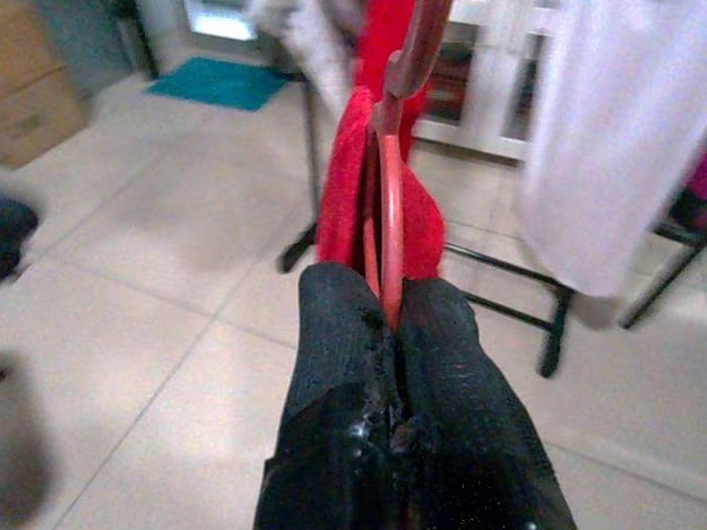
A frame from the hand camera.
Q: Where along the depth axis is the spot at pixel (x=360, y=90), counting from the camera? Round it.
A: approx. 0.14 m
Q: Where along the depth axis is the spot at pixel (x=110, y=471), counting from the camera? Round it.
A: approx. 0.85 m
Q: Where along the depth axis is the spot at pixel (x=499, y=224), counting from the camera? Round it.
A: approx. 1.25 m
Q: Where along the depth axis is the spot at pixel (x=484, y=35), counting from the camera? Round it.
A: approx. 1.12 m
